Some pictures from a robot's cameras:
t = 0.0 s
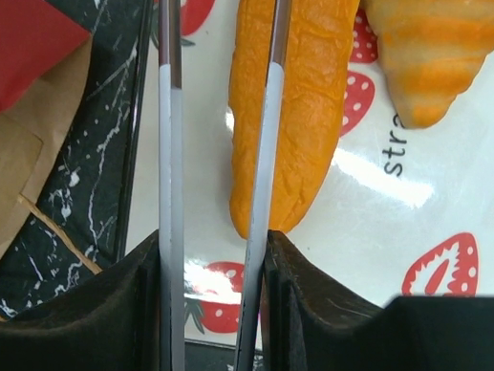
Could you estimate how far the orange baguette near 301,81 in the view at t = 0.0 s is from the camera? 21.9 centimeters.
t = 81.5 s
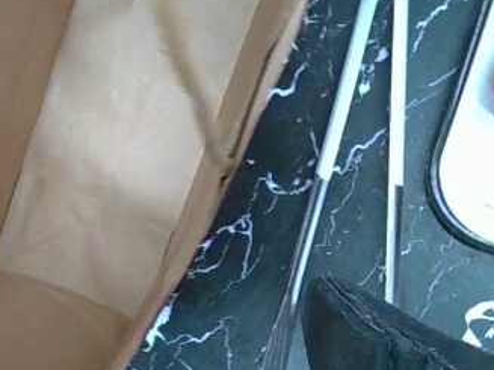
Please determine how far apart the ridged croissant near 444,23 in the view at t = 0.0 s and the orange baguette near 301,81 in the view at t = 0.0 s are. 7.6 centimeters.
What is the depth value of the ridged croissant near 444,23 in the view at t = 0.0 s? 20.9 centimeters.
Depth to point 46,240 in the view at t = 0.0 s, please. 27.0 centimeters.
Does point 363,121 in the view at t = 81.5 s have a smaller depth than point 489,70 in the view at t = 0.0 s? No.
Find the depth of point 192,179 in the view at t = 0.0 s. 26.0 centimeters.
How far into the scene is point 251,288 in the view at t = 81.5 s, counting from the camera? 42.1 centimeters.
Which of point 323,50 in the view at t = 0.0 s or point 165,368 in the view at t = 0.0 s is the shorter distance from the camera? Point 165,368 in the view at t = 0.0 s.
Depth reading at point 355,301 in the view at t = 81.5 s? 12.6 centimeters.
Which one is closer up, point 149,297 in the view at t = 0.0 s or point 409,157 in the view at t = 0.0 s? Point 149,297 in the view at t = 0.0 s.
